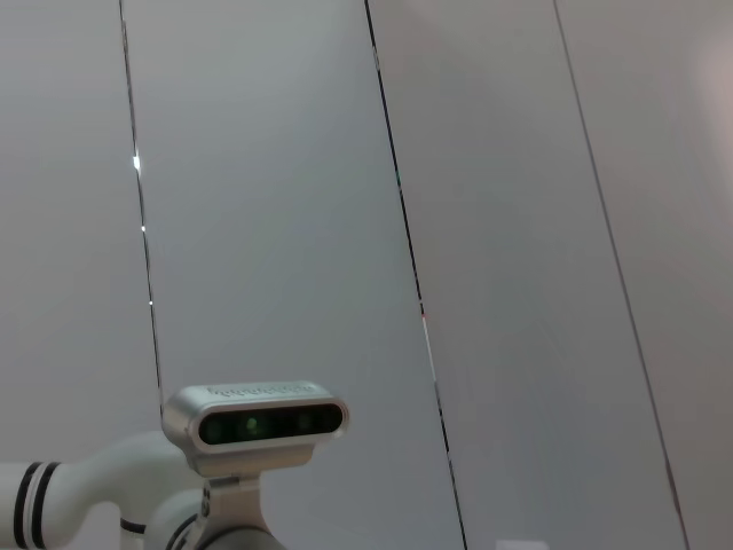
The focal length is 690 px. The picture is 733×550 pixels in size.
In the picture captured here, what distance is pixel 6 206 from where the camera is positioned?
89.0 centimetres

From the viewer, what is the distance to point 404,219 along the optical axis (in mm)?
1114

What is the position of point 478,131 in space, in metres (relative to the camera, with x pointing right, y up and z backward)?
(0.140, 0.196, -0.938)

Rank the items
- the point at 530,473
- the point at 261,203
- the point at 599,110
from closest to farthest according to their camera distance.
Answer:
the point at 599,110
the point at 530,473
the point at 261,203

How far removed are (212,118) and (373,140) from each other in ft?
0.845

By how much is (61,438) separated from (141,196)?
331 millimetres

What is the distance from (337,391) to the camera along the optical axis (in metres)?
1.002

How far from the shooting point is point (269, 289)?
100.0 cm

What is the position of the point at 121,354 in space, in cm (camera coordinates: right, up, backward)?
(-32.6, -10.1, -90.3)

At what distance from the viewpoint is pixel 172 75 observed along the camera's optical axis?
1020mm

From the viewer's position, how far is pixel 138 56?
1.005 meters

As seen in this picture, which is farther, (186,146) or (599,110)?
(186,146)

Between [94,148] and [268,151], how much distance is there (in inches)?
9.53

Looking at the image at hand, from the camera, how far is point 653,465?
711 mm

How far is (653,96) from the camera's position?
26.91 inches

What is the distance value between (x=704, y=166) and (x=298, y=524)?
26.14 inches

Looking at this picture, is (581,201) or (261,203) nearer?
(581,201)

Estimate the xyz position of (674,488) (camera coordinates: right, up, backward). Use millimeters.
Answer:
(296, -209, -691)

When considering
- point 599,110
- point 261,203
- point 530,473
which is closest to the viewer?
point 599,110

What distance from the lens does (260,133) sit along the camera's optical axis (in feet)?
3.451

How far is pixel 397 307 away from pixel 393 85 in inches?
14.30

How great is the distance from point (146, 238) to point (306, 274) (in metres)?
0.229

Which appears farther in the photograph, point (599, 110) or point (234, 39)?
point (234, 39)
